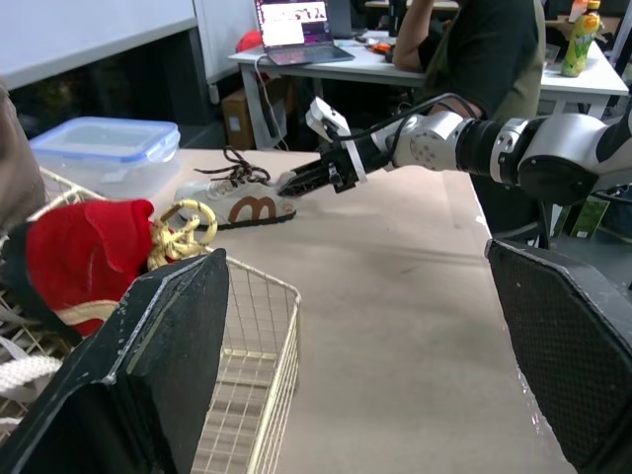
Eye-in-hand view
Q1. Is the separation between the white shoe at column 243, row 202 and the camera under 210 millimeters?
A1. no

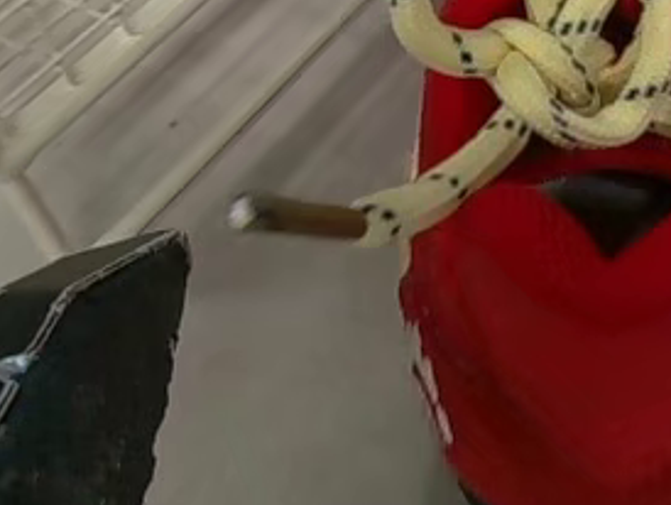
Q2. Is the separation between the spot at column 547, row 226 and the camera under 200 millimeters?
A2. yes

